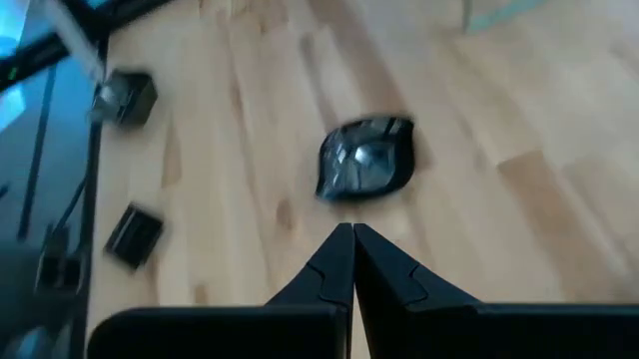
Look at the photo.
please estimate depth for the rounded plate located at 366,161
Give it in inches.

around 11.2 in

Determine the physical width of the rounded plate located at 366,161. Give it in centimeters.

around 8.5 cm

